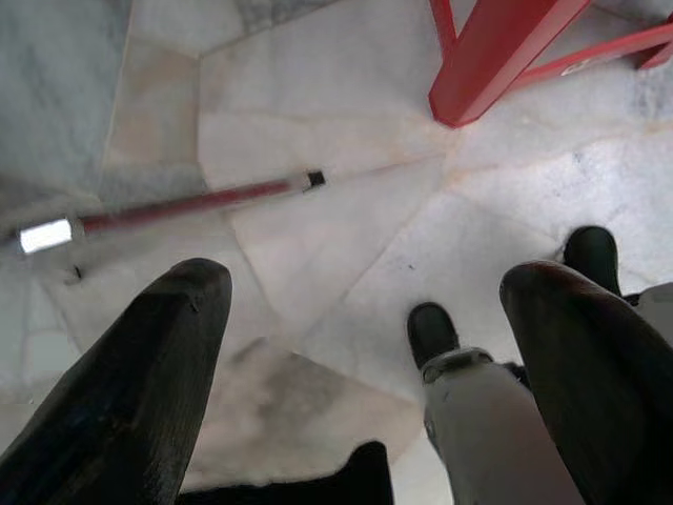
The camera sees the spot at pixel column 468, row 114 at a depth of 56 centimetres.
The spot at pixel column 61, row 174 lies at roughly 65 centimetres from the camera.
Comparing how far the spot at pixel column 359, row 319 and the spot at pixel column 164, row 478 are from the camera, the farther is the spot at pixel column 359, row 319.
The scene depth at the spot at pixel column 430, row 57 is 61 centimetres.
Seen from the camera, the spot at pixel column 203, row 367 lies at a depth of 9 centimetres.
The actual distance between the spot at pixel column 203, row 367 and the spot at pixel column 359, row 319 is close to 57 centimetres.
In camera coordinates, the spot at pixel column 413, row 284 has a depth of 64 centimetres.
